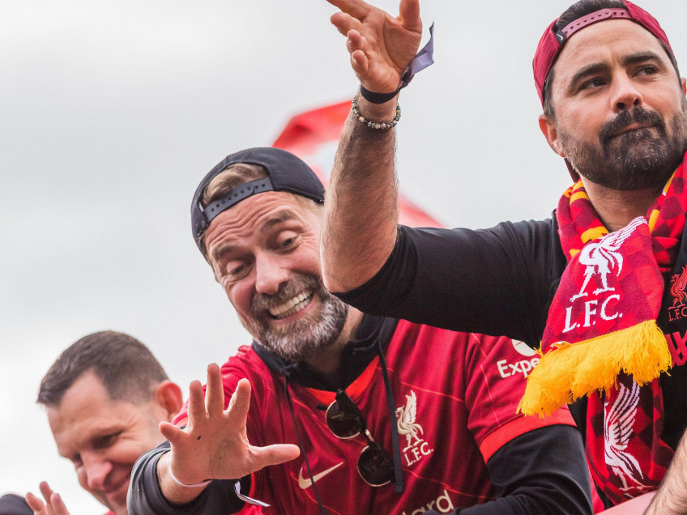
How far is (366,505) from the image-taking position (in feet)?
10.8

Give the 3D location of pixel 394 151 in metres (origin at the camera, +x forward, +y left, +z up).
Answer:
(2.86, -0.15, 0.32)

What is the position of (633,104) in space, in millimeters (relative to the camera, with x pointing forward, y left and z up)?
(2873, -860, 454)

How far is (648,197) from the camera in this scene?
2916 millimetres

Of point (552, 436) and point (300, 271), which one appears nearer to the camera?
point (552, 436)

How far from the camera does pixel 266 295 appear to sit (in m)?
3.61

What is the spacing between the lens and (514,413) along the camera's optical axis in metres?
3.10

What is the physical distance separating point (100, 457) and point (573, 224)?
7.44 ft

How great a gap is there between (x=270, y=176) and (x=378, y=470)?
1296mm

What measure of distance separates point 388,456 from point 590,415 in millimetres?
729

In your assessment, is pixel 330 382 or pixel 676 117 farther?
pixel 330 382

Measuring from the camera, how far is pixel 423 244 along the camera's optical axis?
3.02 meters

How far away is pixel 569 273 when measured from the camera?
281 cm

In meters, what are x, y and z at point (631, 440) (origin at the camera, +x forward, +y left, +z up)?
(2.67, -0.80, -0.51)

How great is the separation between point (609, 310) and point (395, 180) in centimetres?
73

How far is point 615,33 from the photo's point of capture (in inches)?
119

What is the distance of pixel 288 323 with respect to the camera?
3.59m

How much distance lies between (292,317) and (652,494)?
1486mm

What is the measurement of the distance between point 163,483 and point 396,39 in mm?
1556

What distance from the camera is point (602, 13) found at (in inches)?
122

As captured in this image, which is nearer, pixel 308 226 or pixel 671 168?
pixel 671 168
